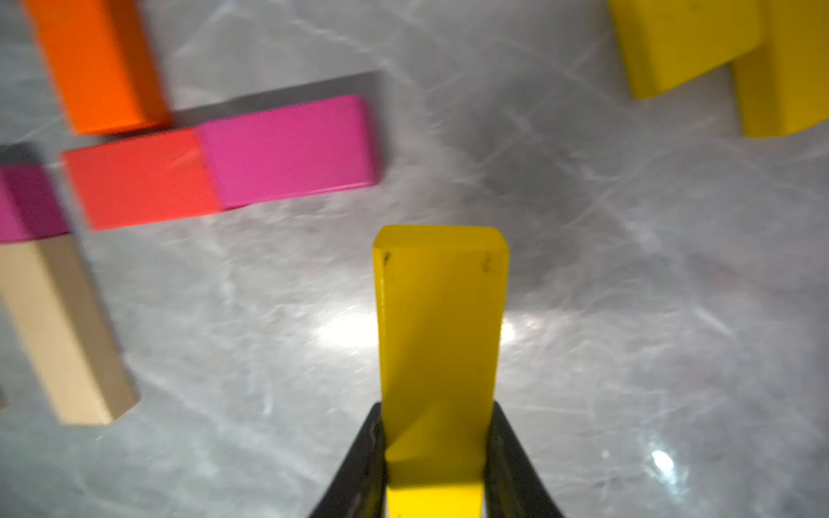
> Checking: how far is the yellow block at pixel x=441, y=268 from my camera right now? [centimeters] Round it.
6
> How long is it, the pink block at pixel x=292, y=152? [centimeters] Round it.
6
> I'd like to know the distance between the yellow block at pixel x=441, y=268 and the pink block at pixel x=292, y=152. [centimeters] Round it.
7
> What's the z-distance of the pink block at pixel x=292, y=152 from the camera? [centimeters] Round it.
10
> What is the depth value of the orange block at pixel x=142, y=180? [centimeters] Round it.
11
